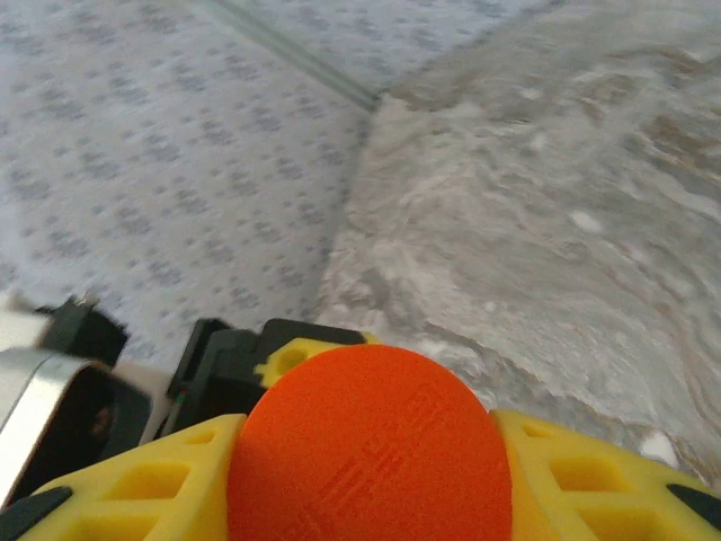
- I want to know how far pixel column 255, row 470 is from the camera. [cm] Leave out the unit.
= 7.3
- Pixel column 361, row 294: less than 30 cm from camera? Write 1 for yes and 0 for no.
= 0
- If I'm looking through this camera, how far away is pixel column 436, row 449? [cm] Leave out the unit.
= 7.4
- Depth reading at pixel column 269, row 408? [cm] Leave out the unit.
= 7.9
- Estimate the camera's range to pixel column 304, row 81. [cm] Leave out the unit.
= 76.0
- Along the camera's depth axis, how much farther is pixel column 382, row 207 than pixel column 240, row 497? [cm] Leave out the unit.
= 57.6
